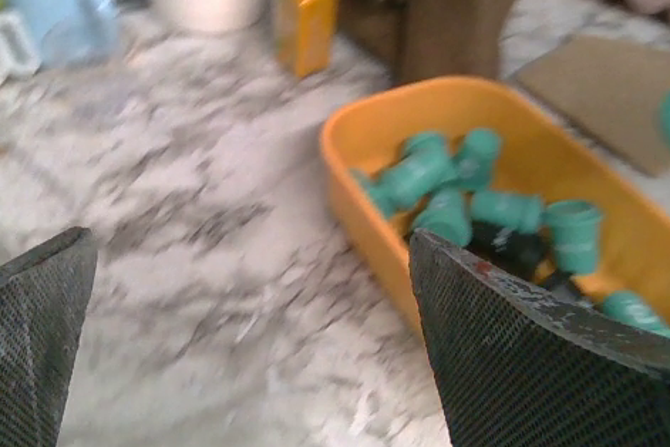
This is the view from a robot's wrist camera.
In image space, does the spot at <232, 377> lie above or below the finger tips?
Below.
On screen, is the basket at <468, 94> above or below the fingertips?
Above.
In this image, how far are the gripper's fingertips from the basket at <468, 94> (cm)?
32.9 cm.
